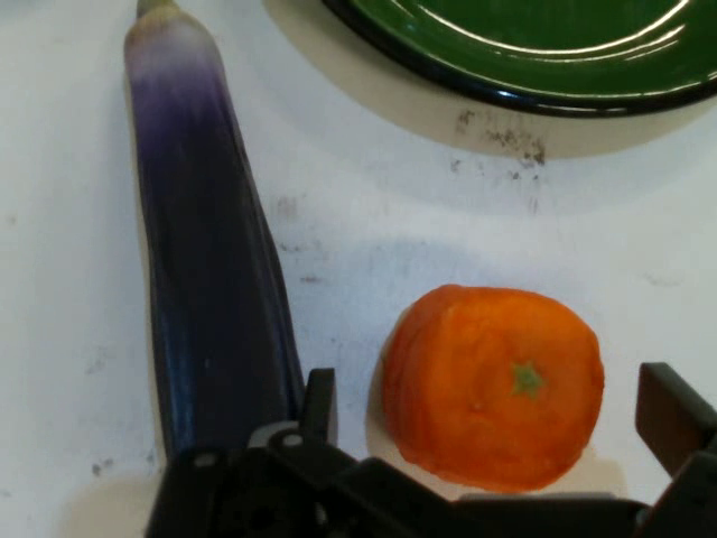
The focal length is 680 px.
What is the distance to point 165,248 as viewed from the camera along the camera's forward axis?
188 millimetres

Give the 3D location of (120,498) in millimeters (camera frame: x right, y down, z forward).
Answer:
(-74, 71, 212)

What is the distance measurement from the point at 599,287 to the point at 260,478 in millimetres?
155

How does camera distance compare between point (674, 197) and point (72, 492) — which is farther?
point (674, 197)

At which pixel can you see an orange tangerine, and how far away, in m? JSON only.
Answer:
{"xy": [493, 387], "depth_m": 0.178}

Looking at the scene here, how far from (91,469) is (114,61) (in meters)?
0.137

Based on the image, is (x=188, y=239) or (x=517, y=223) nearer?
(x=188, y=239)

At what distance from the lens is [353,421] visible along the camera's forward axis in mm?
222

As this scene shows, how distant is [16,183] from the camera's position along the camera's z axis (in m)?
0.227

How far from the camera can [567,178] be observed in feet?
0.794

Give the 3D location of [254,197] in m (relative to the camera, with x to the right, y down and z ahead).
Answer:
(-0.031, -0.021, 0.203)

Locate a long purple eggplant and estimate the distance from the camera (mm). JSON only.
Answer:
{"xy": [207, 291], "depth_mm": 182}

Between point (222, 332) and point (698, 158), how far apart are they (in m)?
0.182

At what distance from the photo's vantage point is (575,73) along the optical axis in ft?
0.782

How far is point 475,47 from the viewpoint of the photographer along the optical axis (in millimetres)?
243

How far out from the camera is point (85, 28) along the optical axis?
238 millimetres

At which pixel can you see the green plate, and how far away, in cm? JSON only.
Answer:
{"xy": [539, 55], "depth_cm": 24.6}

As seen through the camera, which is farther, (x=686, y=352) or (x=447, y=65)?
(x=686, y=352)

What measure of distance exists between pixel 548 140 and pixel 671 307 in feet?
0.237

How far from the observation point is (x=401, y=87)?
0.243 meters
